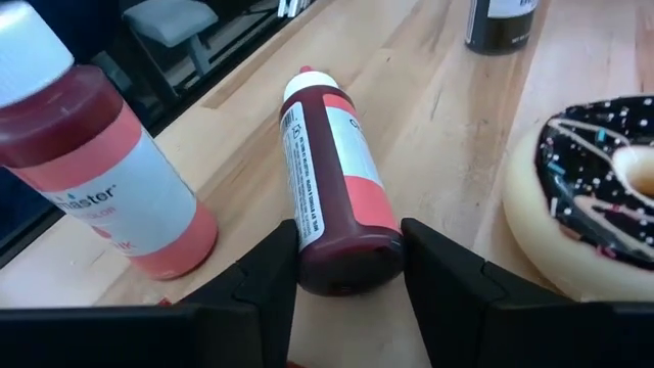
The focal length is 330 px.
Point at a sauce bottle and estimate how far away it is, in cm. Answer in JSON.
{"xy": [351, 238], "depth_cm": 8.3}
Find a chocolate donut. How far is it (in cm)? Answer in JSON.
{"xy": [591, 146], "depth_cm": 9.7}
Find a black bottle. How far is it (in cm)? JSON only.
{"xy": [501, 20], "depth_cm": 17.4}
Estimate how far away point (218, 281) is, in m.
0.07
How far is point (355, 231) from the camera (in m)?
0.08
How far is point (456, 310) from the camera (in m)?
0.07
